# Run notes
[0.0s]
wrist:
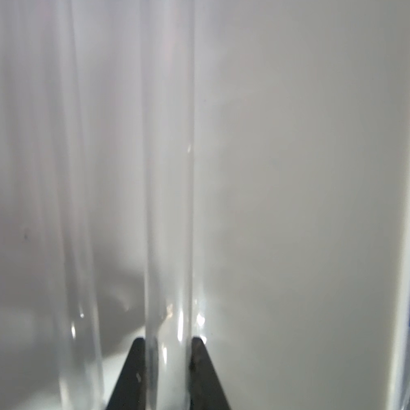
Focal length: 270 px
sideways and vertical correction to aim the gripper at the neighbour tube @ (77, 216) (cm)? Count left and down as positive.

+2.8, -4.4

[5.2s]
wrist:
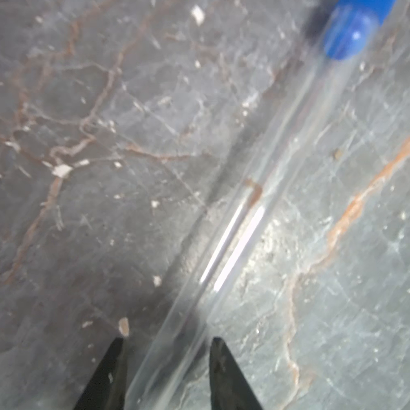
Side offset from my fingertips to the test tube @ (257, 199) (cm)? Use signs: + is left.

-3.3

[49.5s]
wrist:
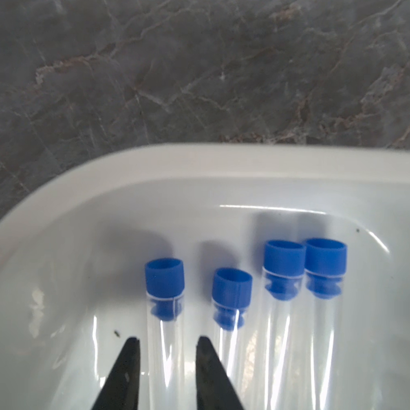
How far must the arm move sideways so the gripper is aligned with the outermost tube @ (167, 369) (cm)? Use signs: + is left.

-0.1

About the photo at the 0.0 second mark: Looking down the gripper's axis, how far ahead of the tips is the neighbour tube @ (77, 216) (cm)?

1.3

